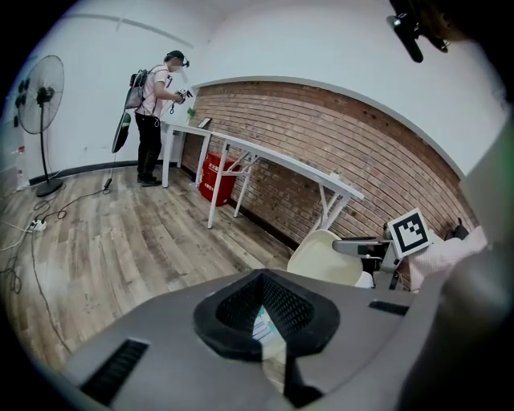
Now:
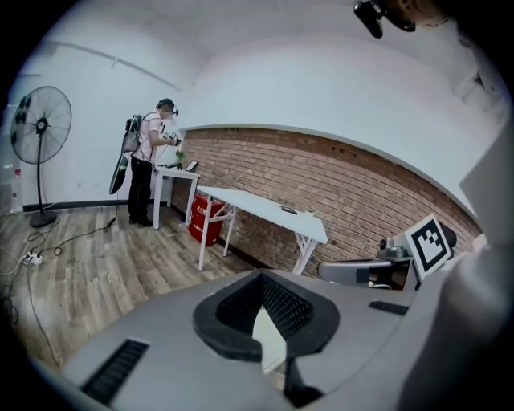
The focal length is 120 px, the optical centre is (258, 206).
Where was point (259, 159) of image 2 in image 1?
[281, 114]
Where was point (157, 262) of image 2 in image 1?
[164, 219]
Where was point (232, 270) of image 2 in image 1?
[242, 231]
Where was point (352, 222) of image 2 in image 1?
[375, 195]
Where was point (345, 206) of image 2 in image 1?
[372, 176]
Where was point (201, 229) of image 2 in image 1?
[212, 187]
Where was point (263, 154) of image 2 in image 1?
[286, 109]
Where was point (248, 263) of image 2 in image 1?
[259, 227]
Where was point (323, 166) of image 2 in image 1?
[352, 129]
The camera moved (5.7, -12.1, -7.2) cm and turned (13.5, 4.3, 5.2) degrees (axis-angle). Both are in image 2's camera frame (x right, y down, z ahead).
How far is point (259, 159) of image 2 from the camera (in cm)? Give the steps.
Same point in image 1: (281, 114)
Lens distortion: too large to triangulate
Estimated depth ≈ 118.0 cm
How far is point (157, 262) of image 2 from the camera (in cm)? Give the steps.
Same point in image 1: (164, 219)
Lens distortion: too large to triangulate
Estimated depth ≈ 82.3 cm
